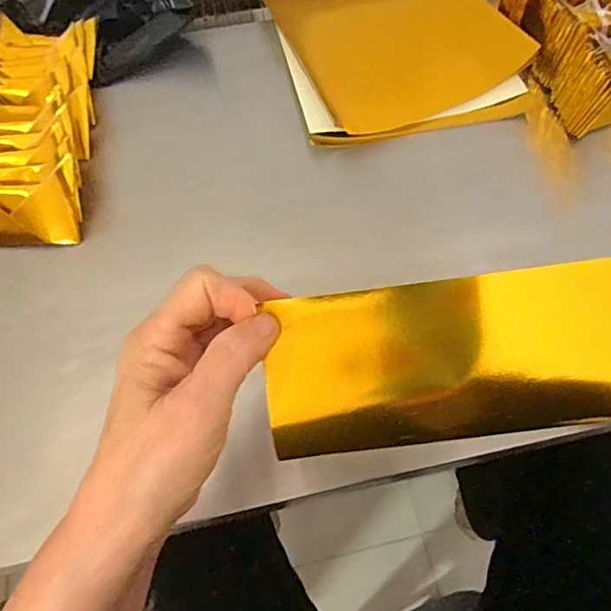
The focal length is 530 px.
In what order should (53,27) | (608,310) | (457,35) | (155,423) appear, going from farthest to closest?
(53,27) → (457,35) → (608,310) → (155,423)

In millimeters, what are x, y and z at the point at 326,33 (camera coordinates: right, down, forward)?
(21, -267, 497)

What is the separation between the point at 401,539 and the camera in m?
1.038

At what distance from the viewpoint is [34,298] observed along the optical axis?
0.439 m

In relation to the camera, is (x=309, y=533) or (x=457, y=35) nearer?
(x=457, y=35)

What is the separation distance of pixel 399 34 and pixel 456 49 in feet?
0.194

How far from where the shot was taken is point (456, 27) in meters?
0.497

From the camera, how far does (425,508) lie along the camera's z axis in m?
1.044

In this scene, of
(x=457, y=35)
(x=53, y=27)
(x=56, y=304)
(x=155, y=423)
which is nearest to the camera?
(x=155, y=423)

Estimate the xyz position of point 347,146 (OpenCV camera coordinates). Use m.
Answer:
(0.039, -0.144, 0.466)

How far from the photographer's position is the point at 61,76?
0.499 m

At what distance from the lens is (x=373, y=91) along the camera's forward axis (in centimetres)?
46.8

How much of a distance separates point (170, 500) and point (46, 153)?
34.6cm

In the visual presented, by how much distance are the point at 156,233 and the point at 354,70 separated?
23.5cm

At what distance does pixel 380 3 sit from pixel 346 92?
0.146 meters

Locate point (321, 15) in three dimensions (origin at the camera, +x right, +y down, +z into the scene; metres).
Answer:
(0.016, -0.297, 0.516)

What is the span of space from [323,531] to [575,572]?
23.38 inches

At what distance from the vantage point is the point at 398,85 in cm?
47.1

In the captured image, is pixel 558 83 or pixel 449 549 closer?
pixel 558 83

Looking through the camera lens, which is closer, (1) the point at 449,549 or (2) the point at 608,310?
(2) the point at 608,310

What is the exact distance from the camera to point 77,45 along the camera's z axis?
1.693 ft

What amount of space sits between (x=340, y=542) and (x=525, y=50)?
2.979ft

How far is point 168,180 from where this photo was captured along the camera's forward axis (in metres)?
0.481
